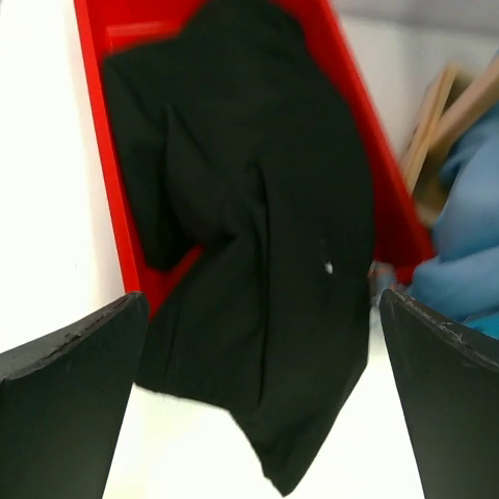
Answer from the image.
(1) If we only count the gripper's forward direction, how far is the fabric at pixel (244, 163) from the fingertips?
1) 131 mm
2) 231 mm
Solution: 2
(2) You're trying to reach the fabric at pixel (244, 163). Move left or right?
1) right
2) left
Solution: 2
